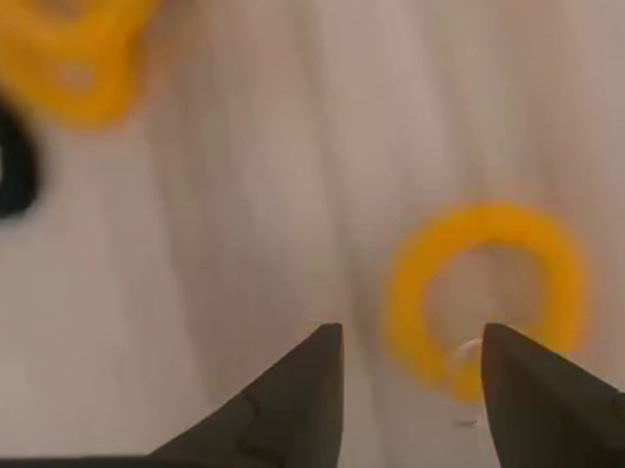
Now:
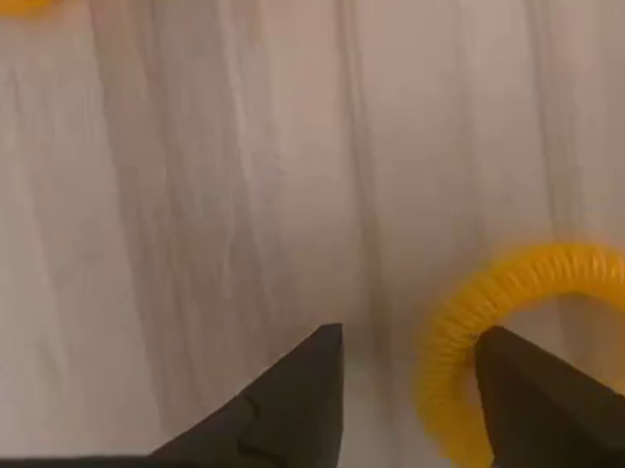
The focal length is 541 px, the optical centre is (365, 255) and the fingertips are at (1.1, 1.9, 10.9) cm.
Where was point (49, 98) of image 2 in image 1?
[119, 185]
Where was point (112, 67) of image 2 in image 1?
[161, 161]
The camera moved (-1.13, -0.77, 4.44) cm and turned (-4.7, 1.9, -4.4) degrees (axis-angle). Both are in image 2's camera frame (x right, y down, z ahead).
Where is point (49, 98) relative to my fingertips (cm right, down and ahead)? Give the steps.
Same point in image 1: (119, 185)
Lens distortion: small
Without the rotation = (119, 185) rotated by (4.7, -1.9, 4.4) degrees = (101, 118)
Parallax in x = 101 − 49 = 52 px
Pixels from centre = 101 − 365 = -264 px
Depth = (focal length × move right − pixels from centre × move ahead) ÷ parallax = (541 × (-1.13) − (-264) × 4.44) ÷ 52 = (-611.33 − (-1172.16)) ÷ 52 = 560.83 ÷ 52 = 10.8 cm
Right of the camera = (x − centre x) × depth ÷ focal length = (49 − 365) × 10.8 ÷ 541 = -6.3 cm
Down from the camera = (y − centre y) × depth ÷ focal length = (98 − 255) × 10.8 ÷ 541 = -3.1 cm
From the fingertips = (right, down, depth) − fingertips = (-6.3, -3.1, 10.8) − (1.1, 1.9, 10.9) = (-7.4, -5.0, -0.1) cm
If I closed now, would that point be between the fingertips? no
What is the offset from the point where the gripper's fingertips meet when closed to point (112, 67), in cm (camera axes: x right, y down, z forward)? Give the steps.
Same point in image 1: (161, 161)
Lens distortion: small
Without the rotation = (161, 161) rotated by (4.7, -1.9, 4.4) degrees = (146, 96)
Parallax in x = 146 − 112 = 34 px
Pixels from centre = 146 − 365 = -219 px
Depth = (focal length × move right − pixels from centre × move ahead) ÷ parallax = (541 × (-1.13) − (-219) × 4.44) ÷ 34 = (-611.33 − (-972.36)) ÷ 34 = 361.03 ÷ 34 = 10.6 cm
Right of the camera = (x − centre x) × depth ÷ focal length = (112 − 365) × 10.6 ÷ 541 = -5.0 cm
Down from the camera = (y − centre y) × depth ÷ focal length = (67 − 255) × 10.6 ÷ 541 = -3.7 cm
From the fingertips = (right, down, depth) − fingertips = (-5.0, -3.7, 10.6) − (1.1, 1.9, 10.9) = (-6.1, -5.6, -0.3) cm
If I closed now, would that point be between the fingertips? no
